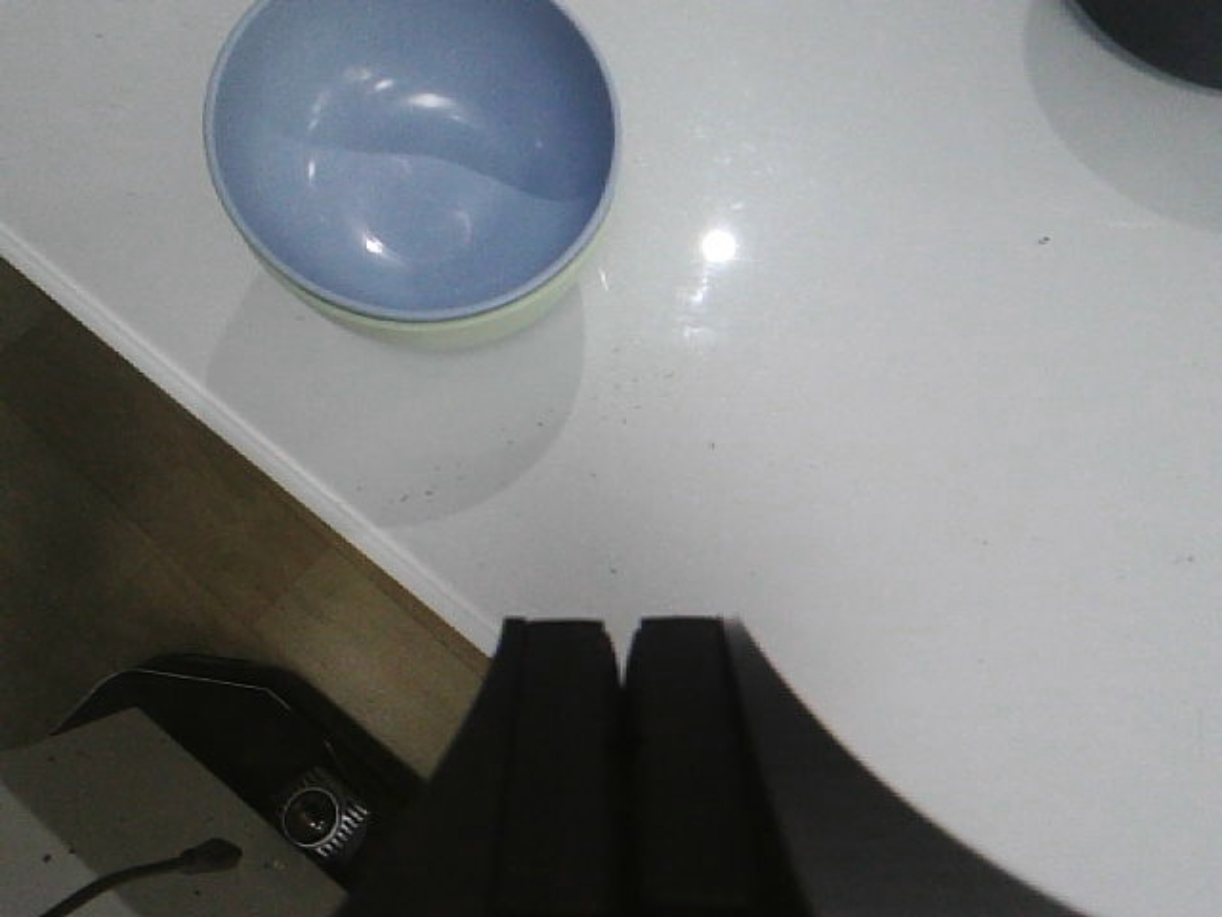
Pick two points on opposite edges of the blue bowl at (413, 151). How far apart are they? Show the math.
Actual size ≈ 13.2 cm
Opposite edges: (209, 161), (613, 161)
Size in the image = 613 - 209 = 404 px
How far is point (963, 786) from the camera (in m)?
0.317
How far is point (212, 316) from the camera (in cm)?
36.8
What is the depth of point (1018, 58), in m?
0.427
